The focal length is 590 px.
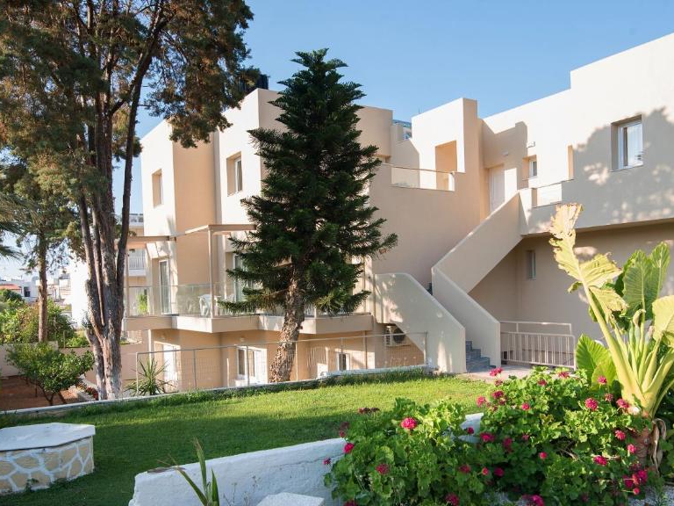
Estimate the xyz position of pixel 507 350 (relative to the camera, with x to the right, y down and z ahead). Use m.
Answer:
(4.41, 2.51, 15.42)

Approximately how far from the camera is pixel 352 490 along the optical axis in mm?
4819

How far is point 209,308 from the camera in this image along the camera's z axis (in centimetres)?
1775

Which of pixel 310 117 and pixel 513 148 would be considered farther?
pixel 513 148

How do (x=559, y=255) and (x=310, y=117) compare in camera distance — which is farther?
(x=310, y=117)

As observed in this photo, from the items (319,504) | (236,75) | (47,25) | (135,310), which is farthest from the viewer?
(135,310)

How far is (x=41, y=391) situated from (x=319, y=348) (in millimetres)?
10480

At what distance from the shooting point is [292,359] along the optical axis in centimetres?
1418

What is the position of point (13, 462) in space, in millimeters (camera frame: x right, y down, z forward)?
(-3578, 2316, 6345)

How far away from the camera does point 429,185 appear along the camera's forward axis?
19.2 m

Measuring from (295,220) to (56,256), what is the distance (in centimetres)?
2123

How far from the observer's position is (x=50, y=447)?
6.53 m

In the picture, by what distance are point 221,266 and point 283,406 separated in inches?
433

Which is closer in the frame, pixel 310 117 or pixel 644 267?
pixel 644 267

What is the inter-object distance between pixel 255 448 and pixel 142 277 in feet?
86.0

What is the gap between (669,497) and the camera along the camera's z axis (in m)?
5.88

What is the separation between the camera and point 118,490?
20.2 feet

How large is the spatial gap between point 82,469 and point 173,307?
1276 centimetres

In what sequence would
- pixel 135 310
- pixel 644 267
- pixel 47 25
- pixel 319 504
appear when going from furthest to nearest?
pixel 135 310, pixel 47 25, pixel 644 267, pixel 319 504

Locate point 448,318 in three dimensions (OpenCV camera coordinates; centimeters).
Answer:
(268, 157, 1424)

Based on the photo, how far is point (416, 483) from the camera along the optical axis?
481 cm

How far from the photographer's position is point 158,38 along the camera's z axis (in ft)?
46.9

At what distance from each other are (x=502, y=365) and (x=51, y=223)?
20.3m
